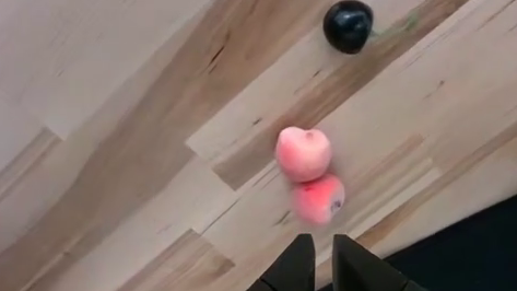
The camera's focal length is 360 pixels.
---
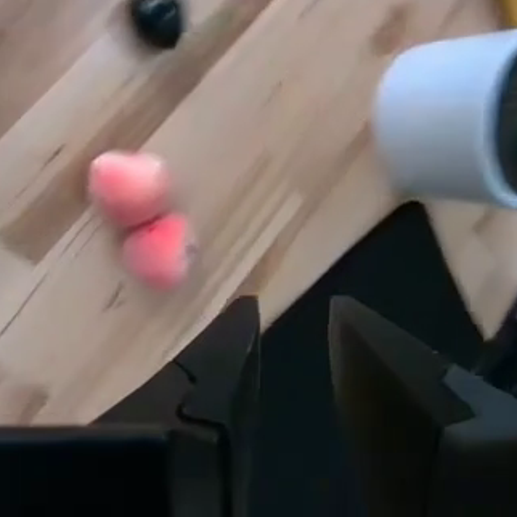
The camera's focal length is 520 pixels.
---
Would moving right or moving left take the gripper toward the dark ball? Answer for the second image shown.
left
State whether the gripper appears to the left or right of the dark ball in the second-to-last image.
left
